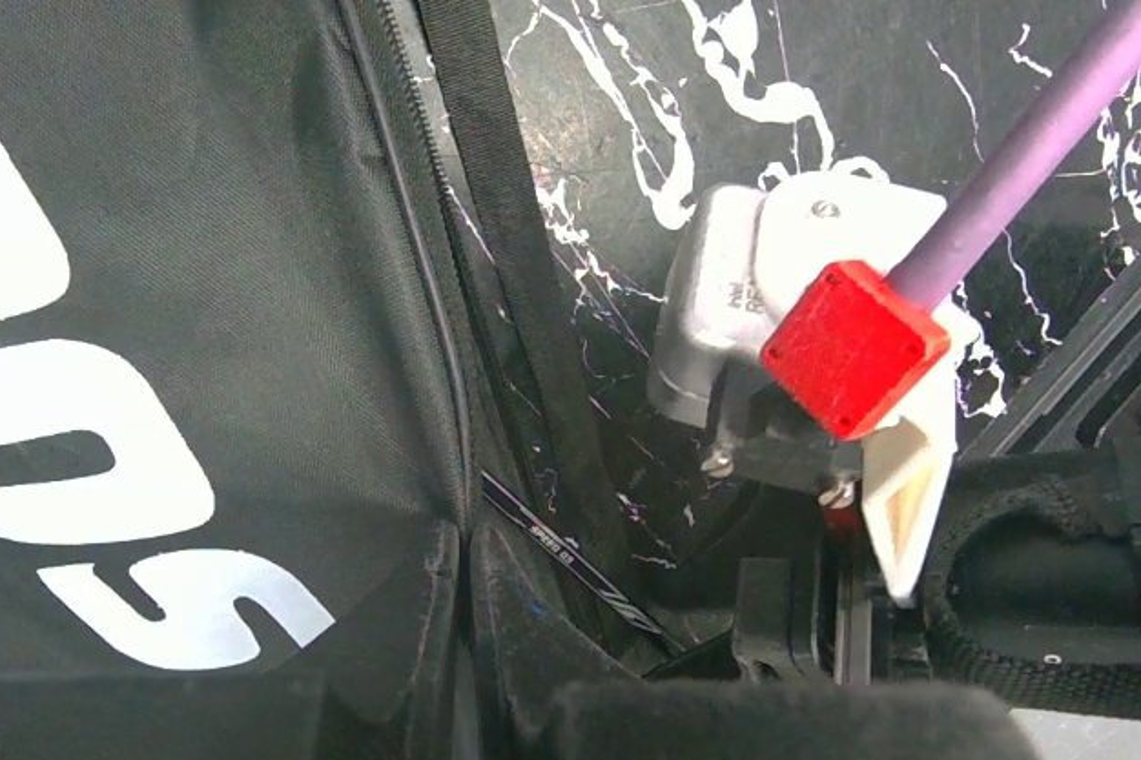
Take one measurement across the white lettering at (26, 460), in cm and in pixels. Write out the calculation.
Physical size ≈ 4.8 cm
Opposite edges: (8, 348), (40, 541)
Size in pixels = √((40 − 8)² + (541 − 348)²) = 196 px
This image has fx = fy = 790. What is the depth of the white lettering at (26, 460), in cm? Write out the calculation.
Distance from the camera = focal length × physical size ÷ size in pixels = 790 × 4.8 ÷ 196 = 19.3 cm
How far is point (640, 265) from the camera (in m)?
0.241
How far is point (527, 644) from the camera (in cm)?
8.7
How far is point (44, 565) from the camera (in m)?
0.197
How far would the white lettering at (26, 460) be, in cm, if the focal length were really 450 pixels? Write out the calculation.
Distance from the camera = focal length × physical size ÷ size in pixels = 450 × 4.8 ÷ 196 = 11.0 cm
